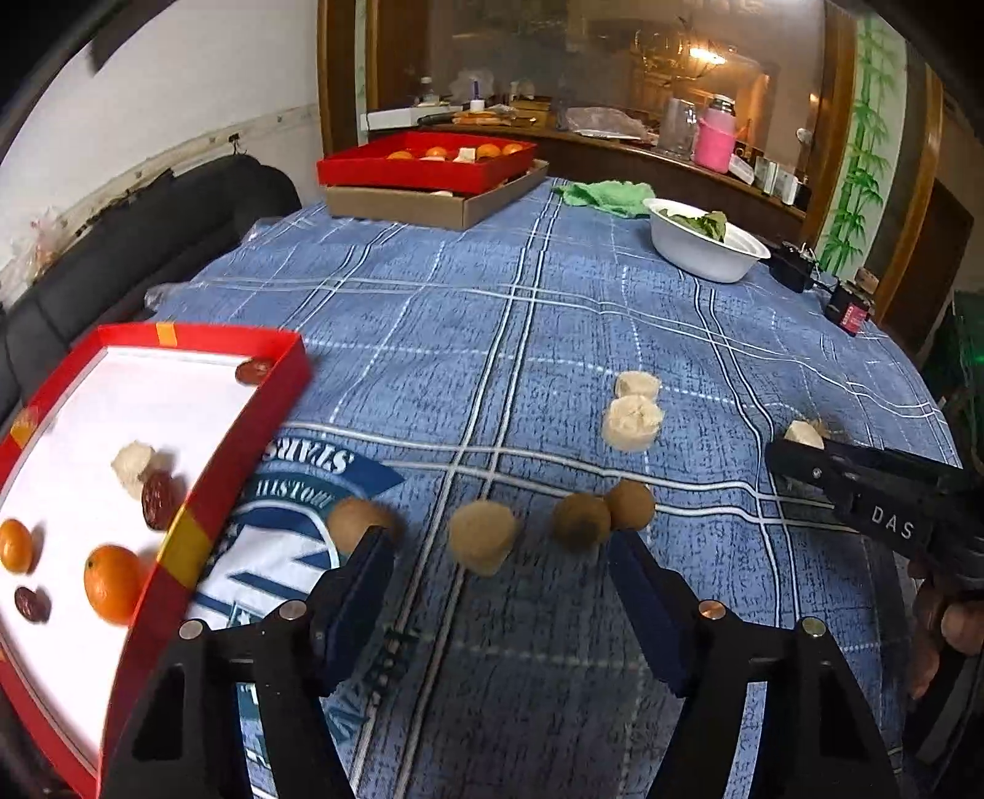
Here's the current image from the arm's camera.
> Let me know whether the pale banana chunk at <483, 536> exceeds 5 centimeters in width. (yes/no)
No
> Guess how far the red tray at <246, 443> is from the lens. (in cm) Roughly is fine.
Its depth is about 15 centimeters.
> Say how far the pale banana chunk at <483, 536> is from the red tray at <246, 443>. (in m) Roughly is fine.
0.11 meters
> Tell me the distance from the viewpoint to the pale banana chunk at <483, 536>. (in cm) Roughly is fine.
Somewhere near 13 centimeters.
